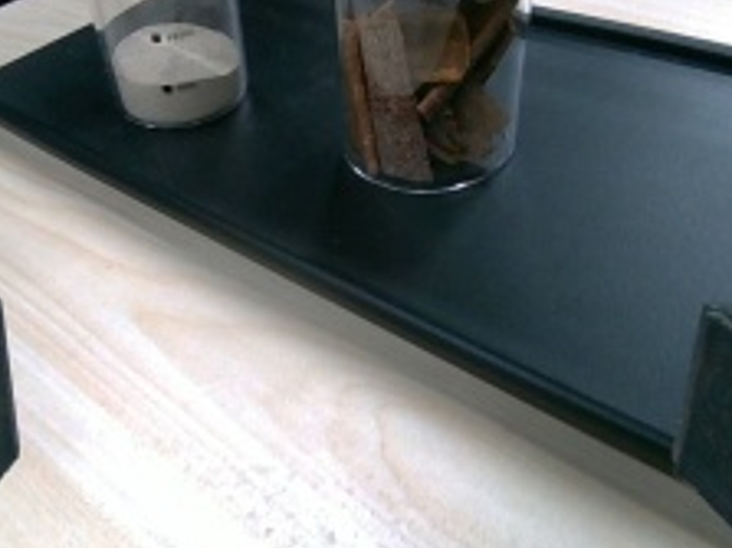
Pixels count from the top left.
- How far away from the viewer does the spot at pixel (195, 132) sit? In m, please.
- Around 0.290 m
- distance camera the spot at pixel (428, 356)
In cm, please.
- Around 21.6 cm
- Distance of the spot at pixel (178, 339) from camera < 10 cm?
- No
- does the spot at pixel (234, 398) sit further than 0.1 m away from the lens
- Yes
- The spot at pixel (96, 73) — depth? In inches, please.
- Around 12.9 in
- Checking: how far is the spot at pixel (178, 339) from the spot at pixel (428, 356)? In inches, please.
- Around 3.0 in
